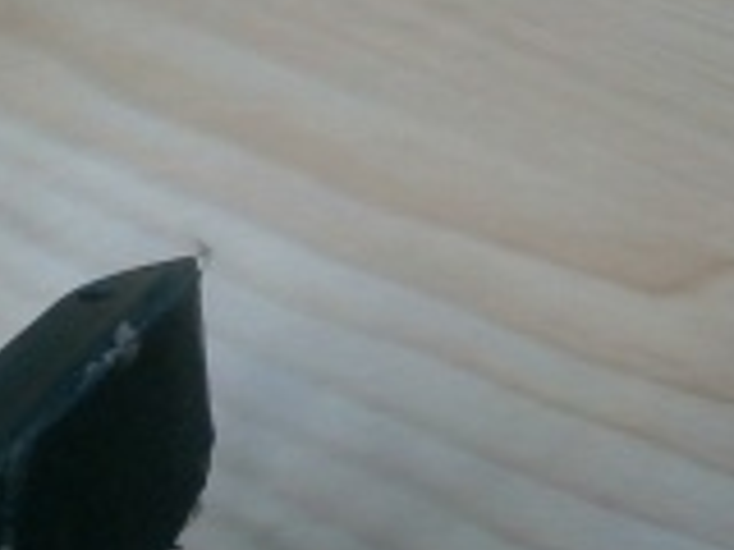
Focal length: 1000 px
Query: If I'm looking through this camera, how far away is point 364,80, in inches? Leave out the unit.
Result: 6.5
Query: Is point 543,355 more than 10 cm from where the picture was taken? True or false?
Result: True.
